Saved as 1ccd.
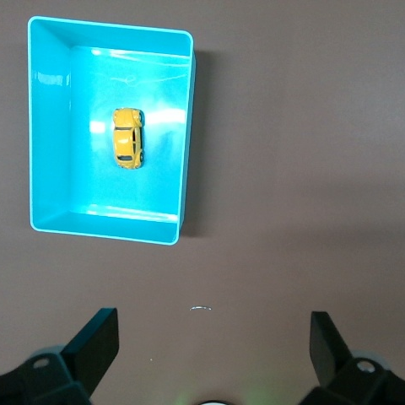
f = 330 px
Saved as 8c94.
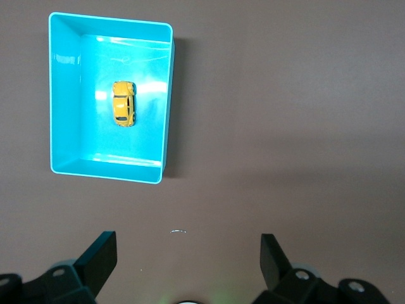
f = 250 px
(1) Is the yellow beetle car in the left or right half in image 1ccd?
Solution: left
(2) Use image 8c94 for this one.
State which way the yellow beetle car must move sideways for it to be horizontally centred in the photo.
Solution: right
